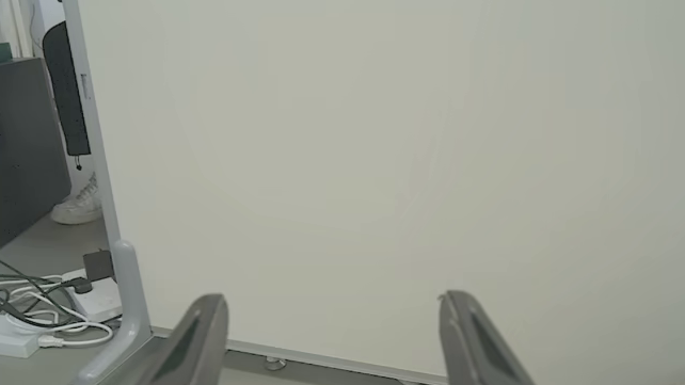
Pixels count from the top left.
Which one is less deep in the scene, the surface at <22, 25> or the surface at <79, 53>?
The surface at <79, 53>.
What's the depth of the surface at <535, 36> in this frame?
62.8 cm.
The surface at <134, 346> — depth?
88.3 cm.
